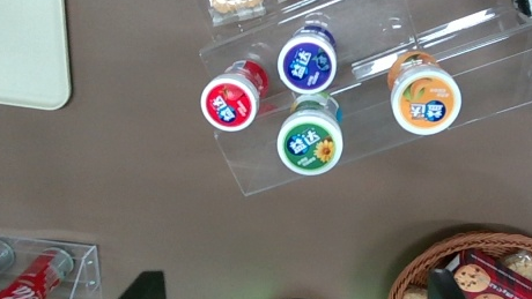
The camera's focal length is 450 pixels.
Q1. What's the distance between the gripper's fingertips and the gum at (309, 139), in cm? No need to be exact.
A1. The gap is 22 centimetres.

